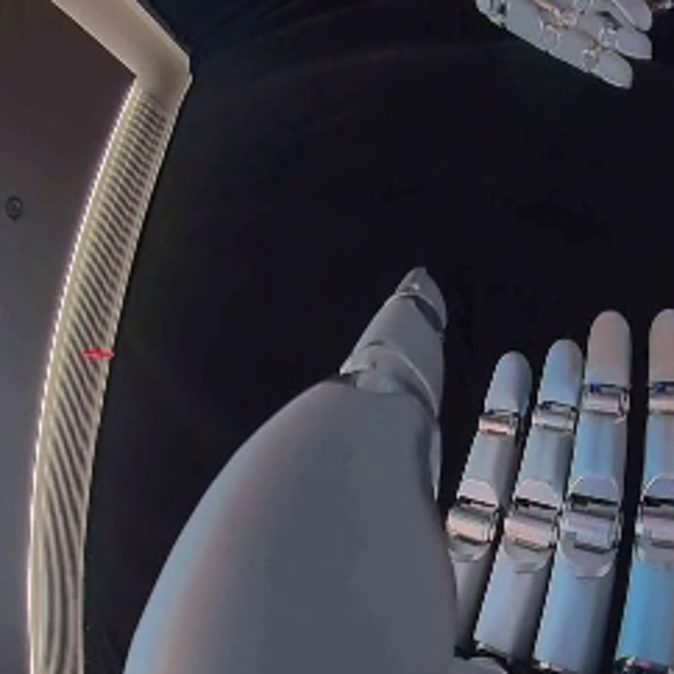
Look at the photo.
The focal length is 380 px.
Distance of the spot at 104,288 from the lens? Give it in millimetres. It's roughly 1276 millimetres from the lens.
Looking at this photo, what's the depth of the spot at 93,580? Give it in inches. It's about 40.2 inches away.
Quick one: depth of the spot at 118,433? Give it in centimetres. 109.8 centimetres.
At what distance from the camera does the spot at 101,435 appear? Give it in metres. Roughly 1.157 metres.
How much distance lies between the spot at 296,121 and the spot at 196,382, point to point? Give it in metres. Estimated: 0.613 metres.
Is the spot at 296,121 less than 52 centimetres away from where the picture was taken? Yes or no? No.
